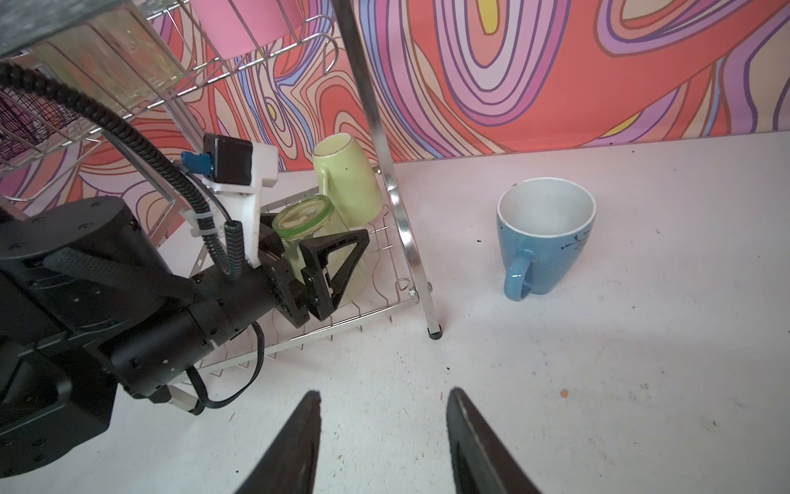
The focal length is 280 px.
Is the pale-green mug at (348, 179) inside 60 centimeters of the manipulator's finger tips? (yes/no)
yes

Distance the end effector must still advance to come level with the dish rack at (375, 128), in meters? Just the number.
0.177

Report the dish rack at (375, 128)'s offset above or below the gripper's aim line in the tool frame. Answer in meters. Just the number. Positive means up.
0.067

